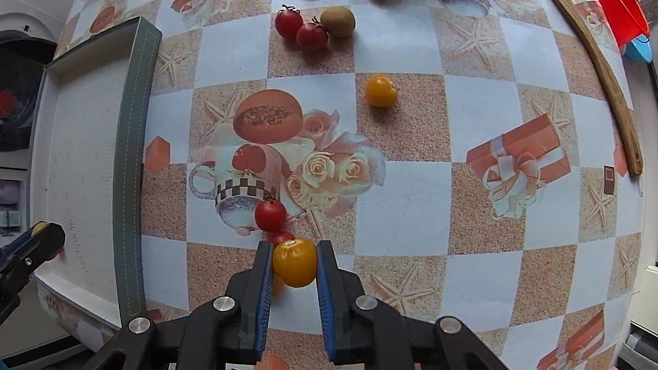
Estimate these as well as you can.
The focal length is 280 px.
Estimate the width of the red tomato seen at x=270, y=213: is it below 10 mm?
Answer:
no
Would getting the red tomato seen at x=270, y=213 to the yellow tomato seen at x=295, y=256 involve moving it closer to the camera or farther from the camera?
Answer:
closer
